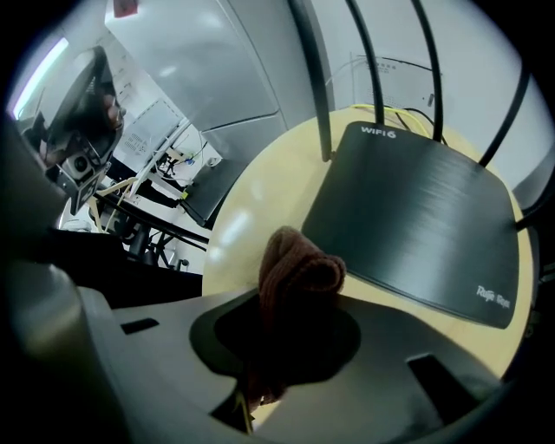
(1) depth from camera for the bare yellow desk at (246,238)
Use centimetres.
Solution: Looks like 16.9 centimetres.
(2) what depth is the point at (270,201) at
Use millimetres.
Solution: Estimated at 181 millimetres.
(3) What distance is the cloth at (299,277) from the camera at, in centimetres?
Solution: Around 8.1 centimetres.
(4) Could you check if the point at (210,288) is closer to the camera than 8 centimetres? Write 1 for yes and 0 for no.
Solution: 0
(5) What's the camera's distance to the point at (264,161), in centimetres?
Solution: I'd estimate 21.9 centimetres.
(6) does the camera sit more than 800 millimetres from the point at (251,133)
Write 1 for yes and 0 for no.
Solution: 0
